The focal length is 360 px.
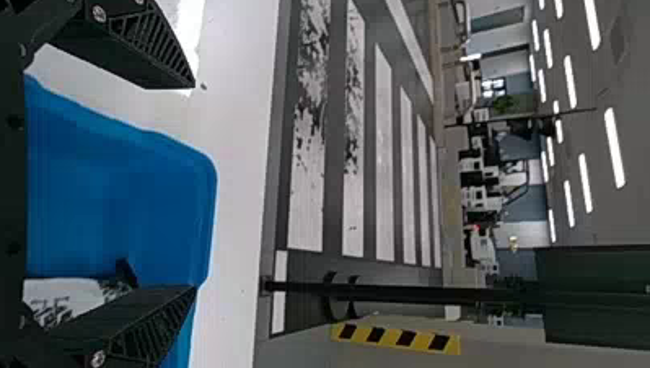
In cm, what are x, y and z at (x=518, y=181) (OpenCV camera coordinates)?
(412.7, -5.1, 752.2)

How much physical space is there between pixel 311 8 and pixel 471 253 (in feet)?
21.929

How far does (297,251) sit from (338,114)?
1.179 meters

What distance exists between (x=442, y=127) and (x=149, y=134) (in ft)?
22.255

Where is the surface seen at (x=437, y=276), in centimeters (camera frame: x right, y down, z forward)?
(181.8, 149.3, 572.4)

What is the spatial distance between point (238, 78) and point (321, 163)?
1.890 metres

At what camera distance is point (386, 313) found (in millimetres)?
3218

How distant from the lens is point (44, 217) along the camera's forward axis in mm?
276

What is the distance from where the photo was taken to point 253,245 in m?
0.508

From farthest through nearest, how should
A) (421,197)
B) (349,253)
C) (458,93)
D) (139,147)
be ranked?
(458,93)
(421,197)
(349,253)
(139,147)

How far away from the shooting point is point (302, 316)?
6.582 ft

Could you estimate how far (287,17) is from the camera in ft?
7.086

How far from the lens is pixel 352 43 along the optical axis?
10.355 feet

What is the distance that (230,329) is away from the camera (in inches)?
17.81

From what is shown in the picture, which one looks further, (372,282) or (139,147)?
(372,282)

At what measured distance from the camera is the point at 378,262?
325.7 cm

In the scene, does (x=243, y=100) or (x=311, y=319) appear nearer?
(x=243, y=100)
